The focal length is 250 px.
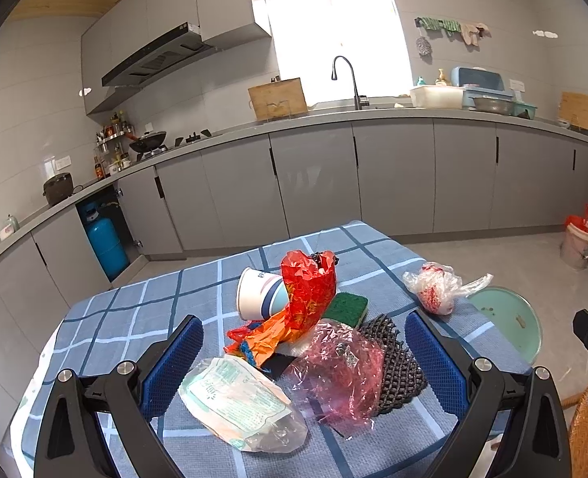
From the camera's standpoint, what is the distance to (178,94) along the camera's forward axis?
66.21 inches

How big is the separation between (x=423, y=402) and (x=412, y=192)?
119.6 centimetres

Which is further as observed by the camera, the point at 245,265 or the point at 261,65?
the point at 261,65

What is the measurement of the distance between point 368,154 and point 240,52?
1.29 m

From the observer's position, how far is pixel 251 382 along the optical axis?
0.24m

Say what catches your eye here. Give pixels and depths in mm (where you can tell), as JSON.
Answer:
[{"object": "black foam net", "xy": [397, 367]}, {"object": "paper cup", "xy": [258, 293], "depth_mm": 296}, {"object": "clear green-printed packet", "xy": [240, 403]}, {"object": "pink crumpled wrapper", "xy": [339, 373], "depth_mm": 216}, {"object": "green sponge", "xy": [347, 305], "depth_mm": 352}, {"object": "blue checked tablecloth", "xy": [151, 303], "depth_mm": 481}]

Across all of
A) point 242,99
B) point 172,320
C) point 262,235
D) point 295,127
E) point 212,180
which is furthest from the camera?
point 242,99

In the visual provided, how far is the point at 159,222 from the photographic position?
63.39 inches

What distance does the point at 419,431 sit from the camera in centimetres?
18.0

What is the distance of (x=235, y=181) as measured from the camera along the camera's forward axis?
1.37 meters

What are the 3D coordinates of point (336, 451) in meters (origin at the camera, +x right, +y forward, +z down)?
(0.042, 0.185, 0.219)

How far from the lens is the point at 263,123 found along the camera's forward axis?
157.5 centimetres

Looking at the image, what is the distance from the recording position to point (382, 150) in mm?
1143

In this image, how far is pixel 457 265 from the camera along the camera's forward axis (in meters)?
1.11

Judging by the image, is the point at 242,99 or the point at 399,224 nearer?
the point at 399,224

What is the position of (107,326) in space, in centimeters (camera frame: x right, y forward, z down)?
(-42.3, 41.9, 19.3)

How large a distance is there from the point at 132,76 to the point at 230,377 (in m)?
2.27

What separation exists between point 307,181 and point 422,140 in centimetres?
64.9
